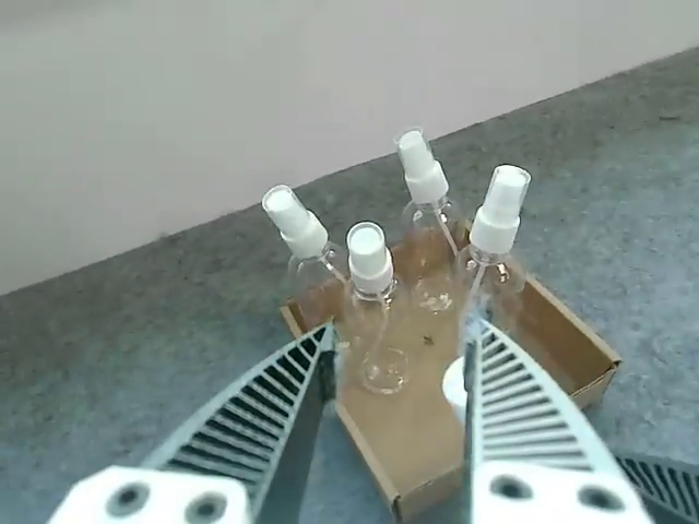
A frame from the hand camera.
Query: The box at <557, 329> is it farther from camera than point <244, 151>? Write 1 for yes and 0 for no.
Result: 0
